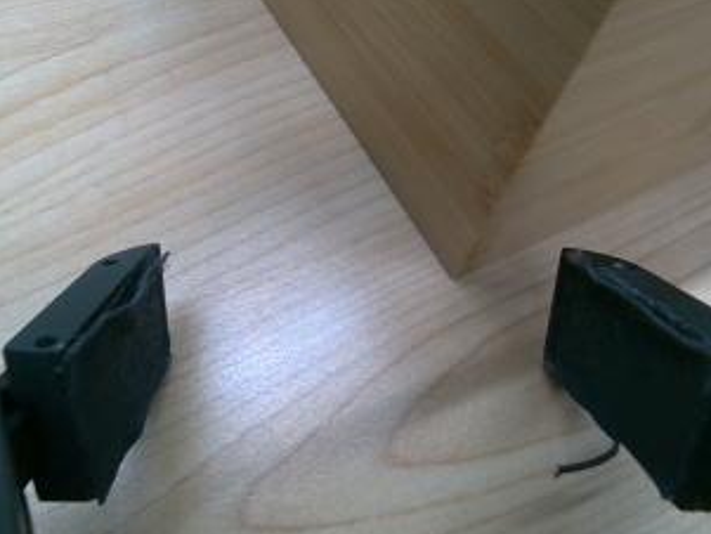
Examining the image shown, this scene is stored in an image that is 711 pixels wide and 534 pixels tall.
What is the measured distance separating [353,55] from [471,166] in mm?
42

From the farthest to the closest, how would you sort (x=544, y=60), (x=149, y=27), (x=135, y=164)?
(x=149, y=27) → (x=135, y=164) → (x=544, y=60)

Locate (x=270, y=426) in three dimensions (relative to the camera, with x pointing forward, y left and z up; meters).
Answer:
(0.095, 0.016, -0.030)

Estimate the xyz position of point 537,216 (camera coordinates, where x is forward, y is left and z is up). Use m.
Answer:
(0.103, -0.035, 0.010)

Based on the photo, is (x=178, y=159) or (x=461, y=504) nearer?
(x=461, y=504)

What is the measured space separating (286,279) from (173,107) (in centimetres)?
5.8

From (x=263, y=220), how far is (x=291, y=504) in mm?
59

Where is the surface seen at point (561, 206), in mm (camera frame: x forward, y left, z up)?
(104, -40, 12)

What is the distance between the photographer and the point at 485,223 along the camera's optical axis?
3.66 inches

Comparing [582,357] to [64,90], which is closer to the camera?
[582,357]

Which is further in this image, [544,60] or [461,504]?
[461,504]

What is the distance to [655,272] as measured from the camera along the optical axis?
4.63 inches

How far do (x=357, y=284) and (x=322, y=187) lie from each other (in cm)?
2.6

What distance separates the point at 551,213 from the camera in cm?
10.5

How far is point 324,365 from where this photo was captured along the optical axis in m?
0.101

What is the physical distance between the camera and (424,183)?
10.6cm

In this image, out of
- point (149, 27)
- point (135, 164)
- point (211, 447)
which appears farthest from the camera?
point (149, 27)

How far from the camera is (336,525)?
0.088m

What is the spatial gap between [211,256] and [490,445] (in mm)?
68

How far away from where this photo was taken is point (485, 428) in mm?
98

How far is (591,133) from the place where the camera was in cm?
8.2

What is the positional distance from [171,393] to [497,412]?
0.205 feet

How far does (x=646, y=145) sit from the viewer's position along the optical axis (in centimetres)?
9.9
